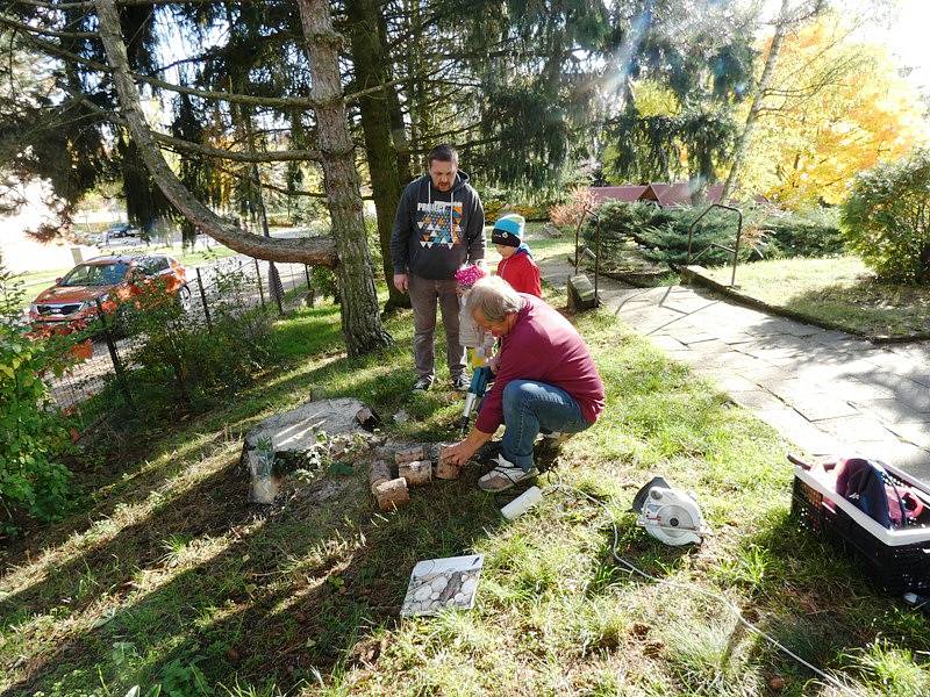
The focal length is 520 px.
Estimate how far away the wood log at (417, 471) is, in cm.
293.2
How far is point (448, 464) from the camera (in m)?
2.924
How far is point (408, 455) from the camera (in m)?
3.090
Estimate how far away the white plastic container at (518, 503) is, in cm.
266.2
